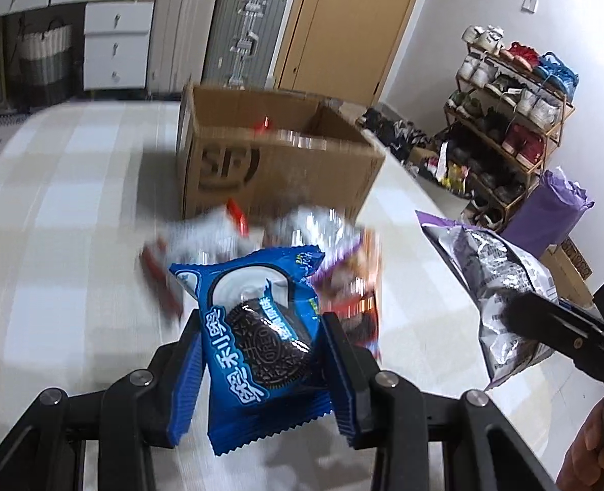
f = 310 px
distant one of the spot at pixel column 150, row 348, the spot at pixel column 104, row 170: The spot at pixel column 104, row 170.
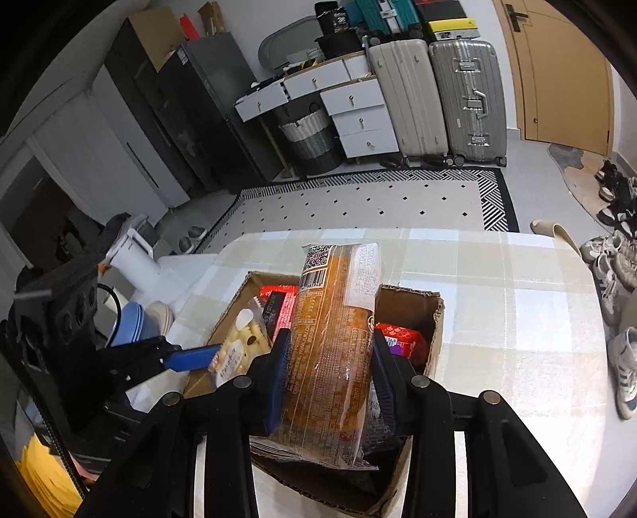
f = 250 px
distant one of the spot at pixel column 289, row 300, the spot at pixel column 274, row 386: The spot at pixel column 289, row 300.
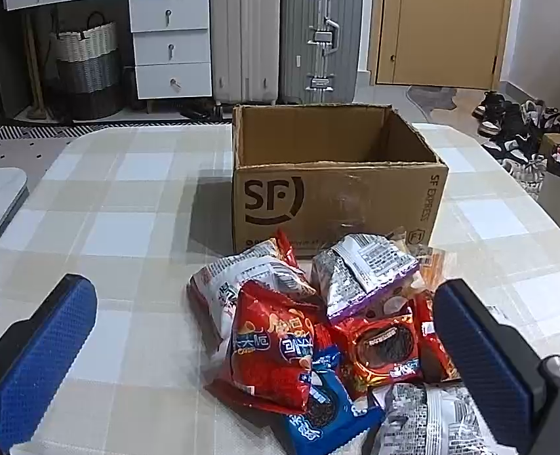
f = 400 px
distant one of the spot at pixel column 408, row 241, the spot at pixel column 370, row 65: The spot at pixel column 370, row 65.
